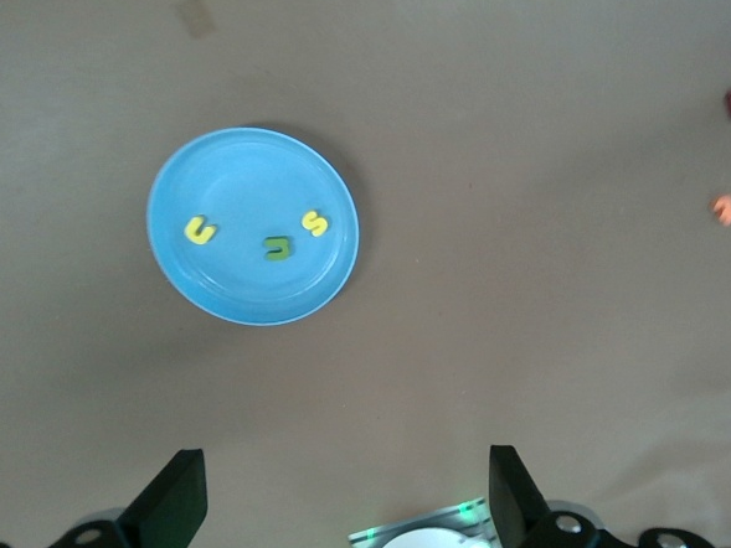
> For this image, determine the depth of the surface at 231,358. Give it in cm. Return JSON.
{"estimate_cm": 54.6}
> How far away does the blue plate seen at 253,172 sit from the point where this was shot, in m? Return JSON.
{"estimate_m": 0.459}
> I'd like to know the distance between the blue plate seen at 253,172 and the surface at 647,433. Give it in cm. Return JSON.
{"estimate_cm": 58.4}
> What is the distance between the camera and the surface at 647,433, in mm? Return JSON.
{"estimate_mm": 612}
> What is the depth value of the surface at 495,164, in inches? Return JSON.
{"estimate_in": 18.5}
